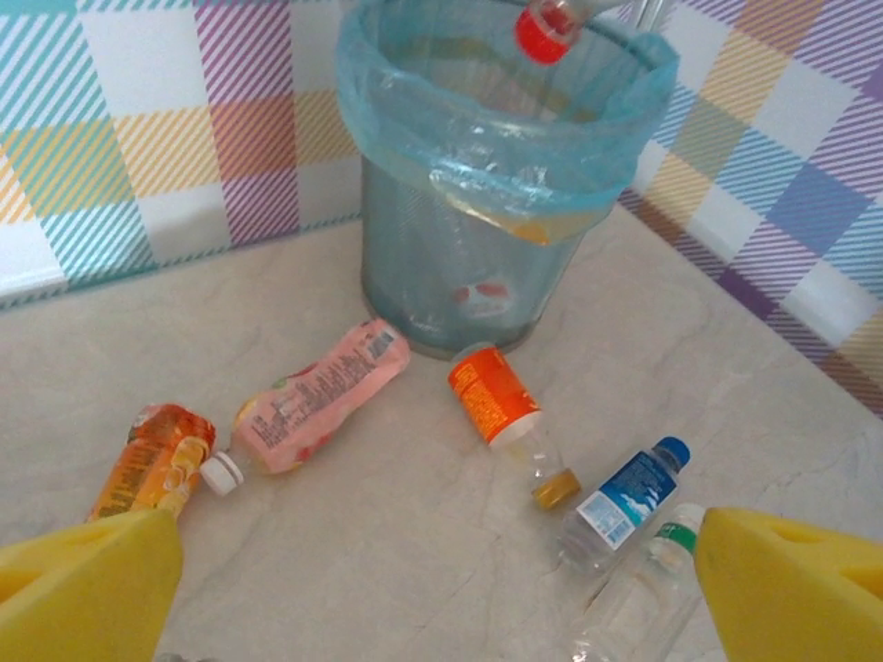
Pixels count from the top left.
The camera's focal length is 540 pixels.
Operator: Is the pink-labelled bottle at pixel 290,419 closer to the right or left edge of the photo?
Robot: left
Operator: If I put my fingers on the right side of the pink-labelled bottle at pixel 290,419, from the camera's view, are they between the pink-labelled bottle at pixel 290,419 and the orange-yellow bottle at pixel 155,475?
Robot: no
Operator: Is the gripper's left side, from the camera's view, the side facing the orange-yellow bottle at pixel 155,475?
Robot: yes
